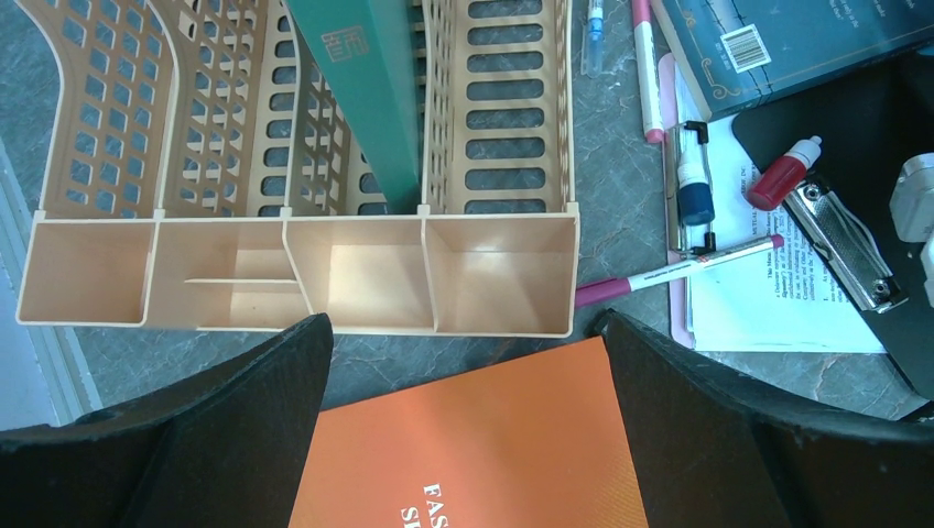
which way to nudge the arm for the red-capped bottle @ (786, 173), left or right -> Right.
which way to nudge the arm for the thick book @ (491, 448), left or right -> Right.
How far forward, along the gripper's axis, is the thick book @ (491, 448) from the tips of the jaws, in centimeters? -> 1.3 cm.
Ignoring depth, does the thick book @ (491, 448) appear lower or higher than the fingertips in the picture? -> Lower.
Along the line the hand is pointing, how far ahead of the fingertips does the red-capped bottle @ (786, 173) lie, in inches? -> 6.3 in.
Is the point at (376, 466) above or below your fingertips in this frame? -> Below.
